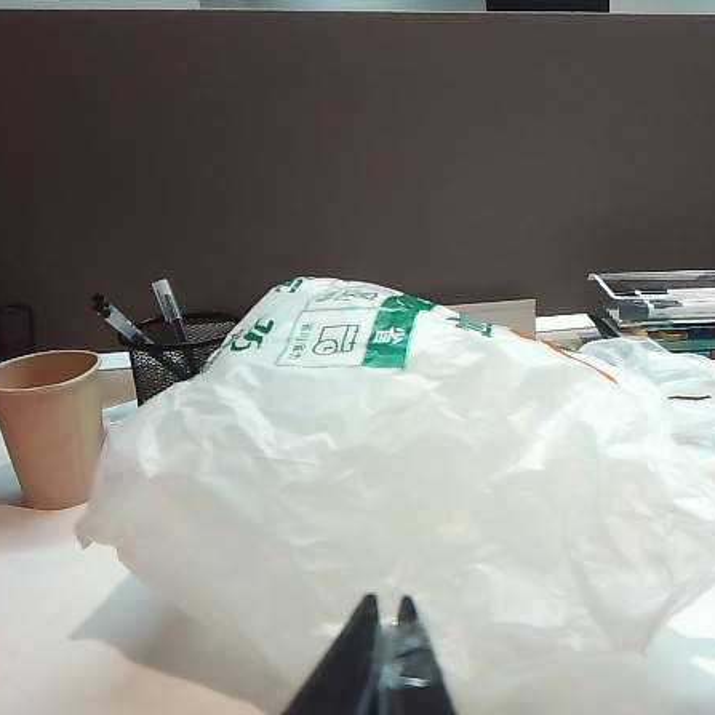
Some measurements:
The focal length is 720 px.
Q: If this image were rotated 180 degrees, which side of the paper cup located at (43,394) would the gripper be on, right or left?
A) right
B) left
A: B
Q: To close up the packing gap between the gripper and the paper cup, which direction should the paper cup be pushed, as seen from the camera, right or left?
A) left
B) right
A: B
